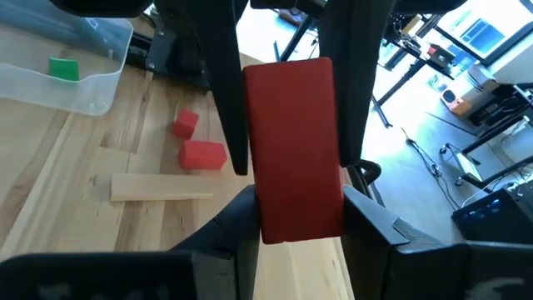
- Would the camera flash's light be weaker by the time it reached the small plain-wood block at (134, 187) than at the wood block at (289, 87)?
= yes
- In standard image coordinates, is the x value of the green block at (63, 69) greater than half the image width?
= no
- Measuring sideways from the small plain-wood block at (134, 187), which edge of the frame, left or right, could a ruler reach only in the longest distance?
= right
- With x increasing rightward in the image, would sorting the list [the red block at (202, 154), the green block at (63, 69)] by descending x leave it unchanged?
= yes
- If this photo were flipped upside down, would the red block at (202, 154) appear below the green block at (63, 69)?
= no
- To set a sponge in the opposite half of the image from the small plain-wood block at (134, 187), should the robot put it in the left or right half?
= right
